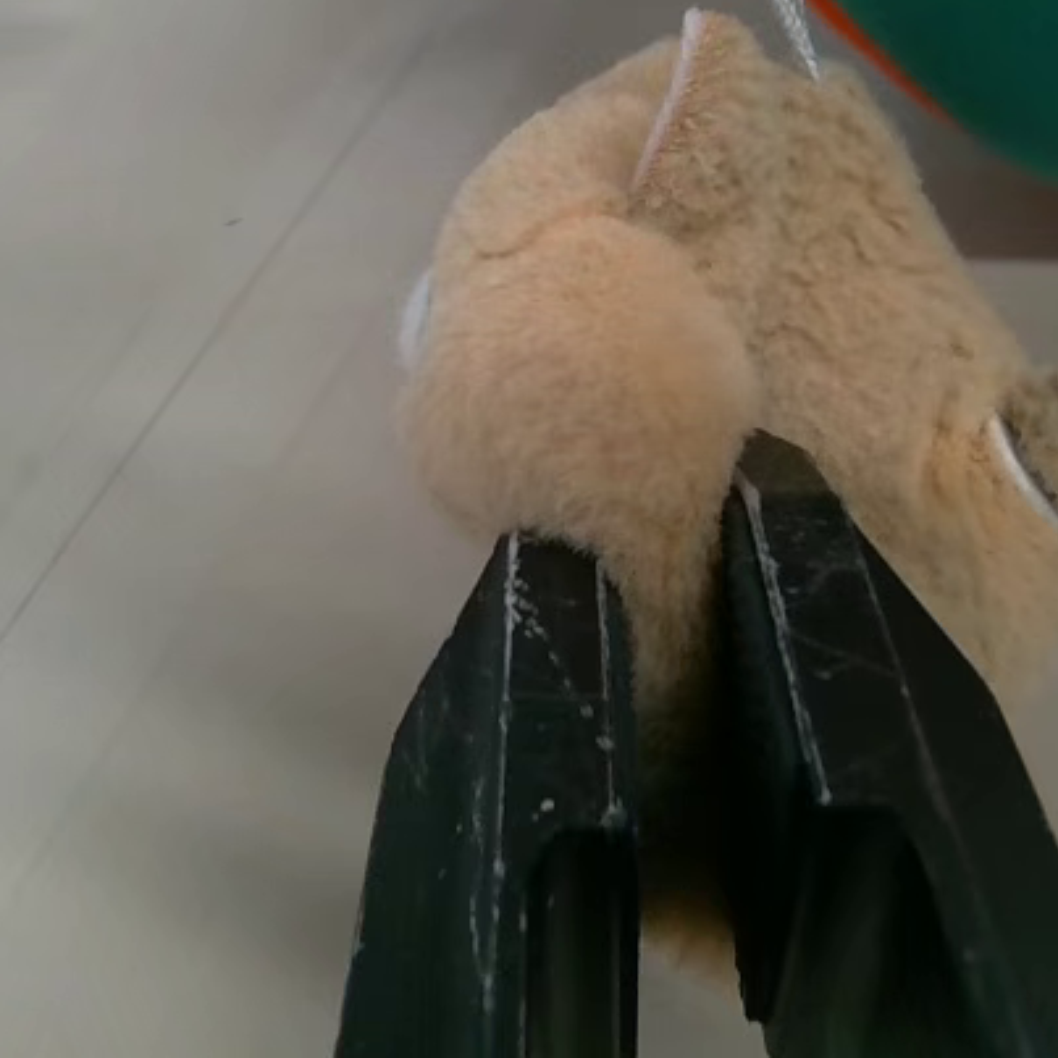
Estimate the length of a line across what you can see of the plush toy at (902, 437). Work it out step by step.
Physical span ≈ 7.6 cm
Endpoints: (685, 21), (1028, 677)
Apparent span = √((1028 - 685)² + (677 - 21)²) = 740 px
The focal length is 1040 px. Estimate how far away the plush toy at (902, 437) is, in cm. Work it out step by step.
Distance = focal length · physical span / apparent span = 1040 · 7.6 / 740 = 10.7 cm
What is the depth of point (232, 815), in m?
0.144
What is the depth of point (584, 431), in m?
0.075
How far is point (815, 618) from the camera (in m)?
0.066
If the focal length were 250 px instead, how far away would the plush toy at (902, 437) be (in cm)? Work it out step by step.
Distance = focal length · physical span / apparent span = 250 · 7.6 / 740 = 2.6 cm
